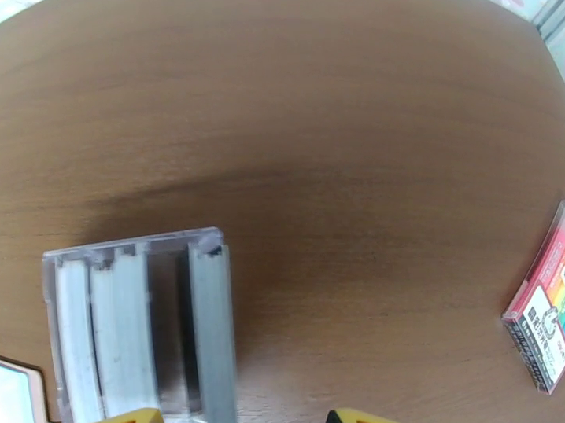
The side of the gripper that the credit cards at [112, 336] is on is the left.
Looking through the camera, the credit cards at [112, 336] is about 12.8 cm away.
